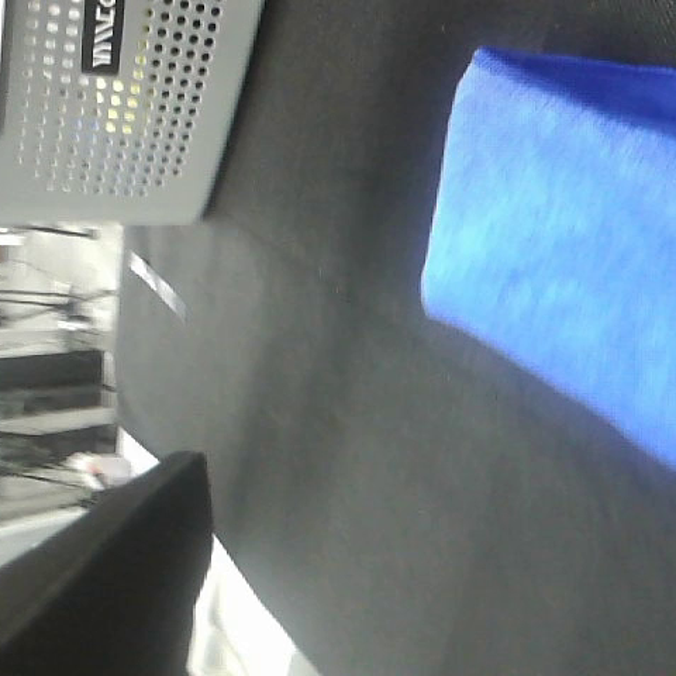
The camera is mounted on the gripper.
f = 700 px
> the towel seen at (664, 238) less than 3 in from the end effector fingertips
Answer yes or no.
no
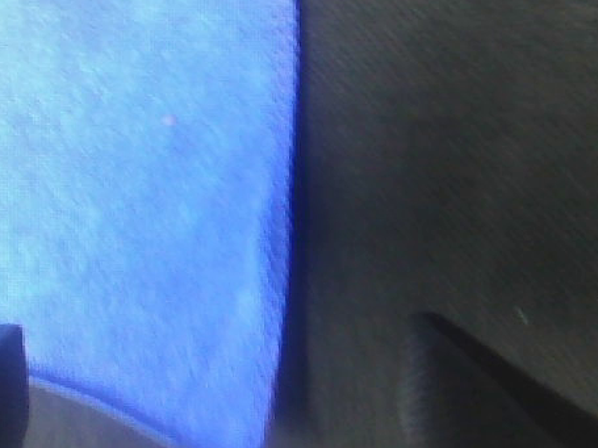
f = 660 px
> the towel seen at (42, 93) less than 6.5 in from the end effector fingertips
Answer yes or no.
yes
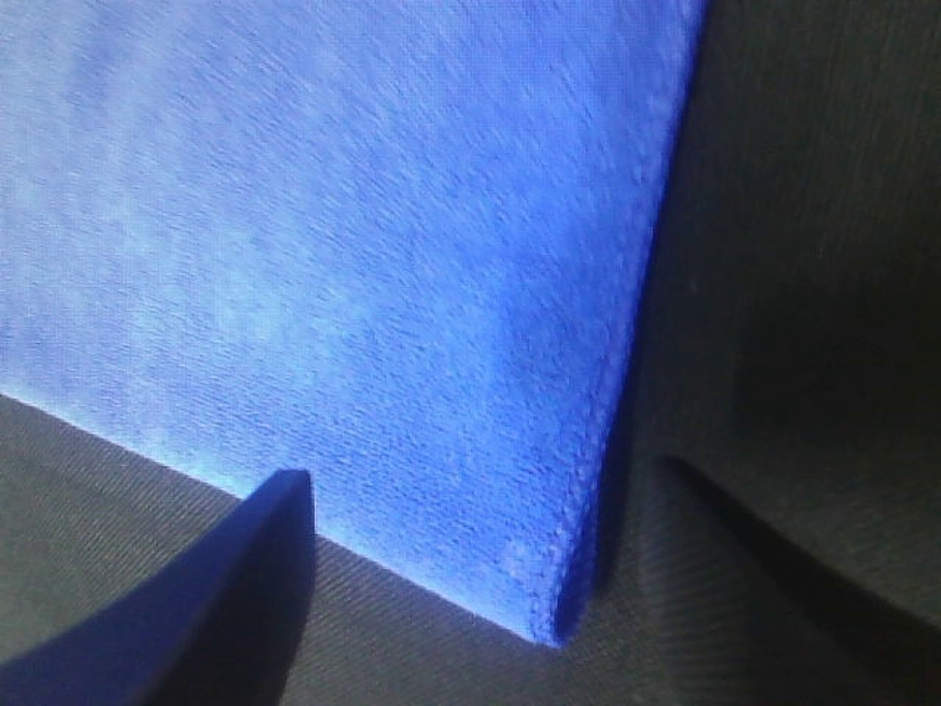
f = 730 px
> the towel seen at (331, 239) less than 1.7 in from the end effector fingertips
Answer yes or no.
no
